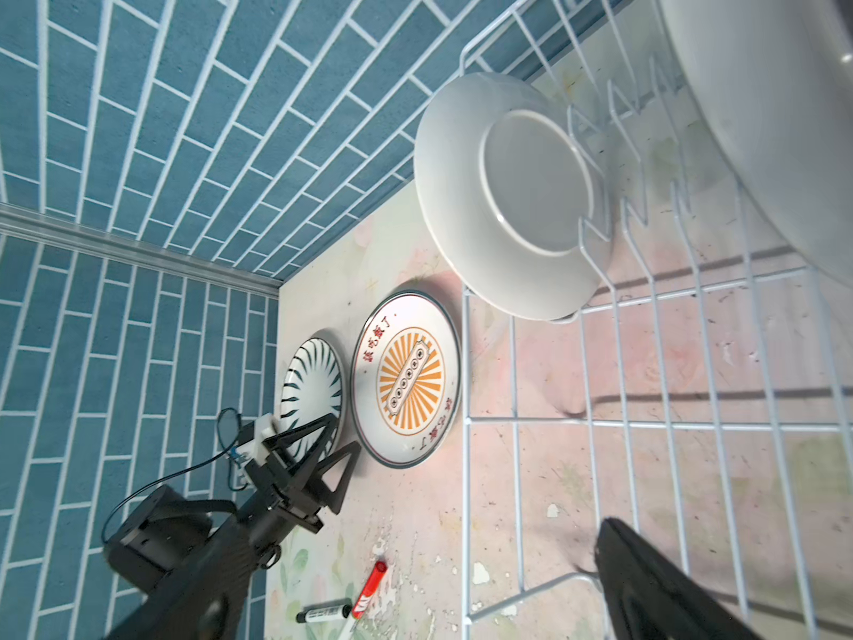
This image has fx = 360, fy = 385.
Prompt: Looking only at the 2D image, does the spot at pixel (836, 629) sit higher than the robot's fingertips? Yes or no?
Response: No.

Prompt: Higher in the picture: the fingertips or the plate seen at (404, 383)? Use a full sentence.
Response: The plate seen at (404, 383) is higher in the picture.

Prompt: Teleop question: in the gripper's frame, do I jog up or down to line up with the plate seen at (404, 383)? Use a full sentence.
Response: In the tool frame, the vertical direction toward the plate seen at (404, 383) is down.

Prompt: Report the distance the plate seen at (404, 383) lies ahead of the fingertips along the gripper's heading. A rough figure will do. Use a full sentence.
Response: Along the tool axis, the plate seen at (404, 383) sits beyond the tool tip by 13 in.

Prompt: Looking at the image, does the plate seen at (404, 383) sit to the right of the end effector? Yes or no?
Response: No.

